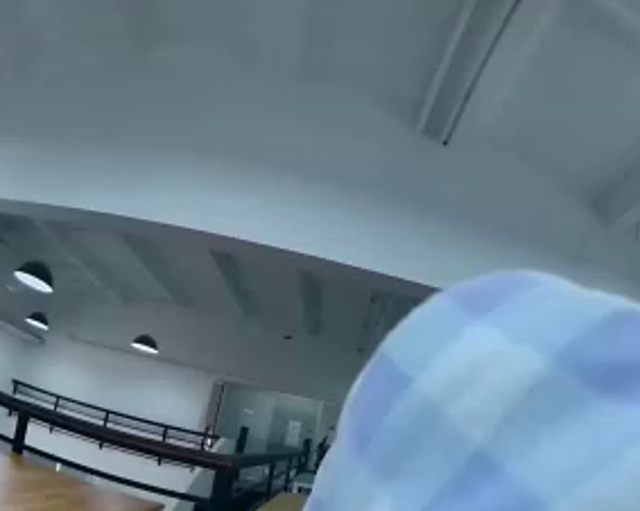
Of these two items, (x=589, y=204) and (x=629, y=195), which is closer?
(x=629, y=195)

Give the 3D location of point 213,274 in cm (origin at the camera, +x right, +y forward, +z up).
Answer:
(-186.3, 652.6, -28.7)

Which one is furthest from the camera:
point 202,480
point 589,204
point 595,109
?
point 202,480

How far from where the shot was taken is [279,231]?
84.00 inches

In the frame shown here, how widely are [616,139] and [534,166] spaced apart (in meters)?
0.689

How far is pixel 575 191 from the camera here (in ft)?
7.866

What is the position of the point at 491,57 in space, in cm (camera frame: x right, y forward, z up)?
(90.3, 191.9, 128.2)

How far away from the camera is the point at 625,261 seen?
209.7 cm

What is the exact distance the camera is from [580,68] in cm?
177.2

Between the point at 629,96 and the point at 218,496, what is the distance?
3354mm

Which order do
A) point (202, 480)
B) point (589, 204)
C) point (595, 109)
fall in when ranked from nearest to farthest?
1. point (595, 109)
2. point (589, 204)
3. point (202, 480)

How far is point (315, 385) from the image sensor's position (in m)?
7.193

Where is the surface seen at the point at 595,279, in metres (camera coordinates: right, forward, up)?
(1.985, 2.002, -0.051)

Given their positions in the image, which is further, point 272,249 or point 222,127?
point 222,127

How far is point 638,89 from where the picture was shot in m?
1.615

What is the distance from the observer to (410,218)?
219.7cm

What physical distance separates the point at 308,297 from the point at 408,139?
13.397ft

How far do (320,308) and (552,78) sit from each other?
5315 mm

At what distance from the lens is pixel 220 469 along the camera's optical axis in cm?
152.2

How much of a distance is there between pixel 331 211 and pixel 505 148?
1.500 meters

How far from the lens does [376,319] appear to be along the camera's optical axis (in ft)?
18.539

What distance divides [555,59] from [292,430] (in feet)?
25.489
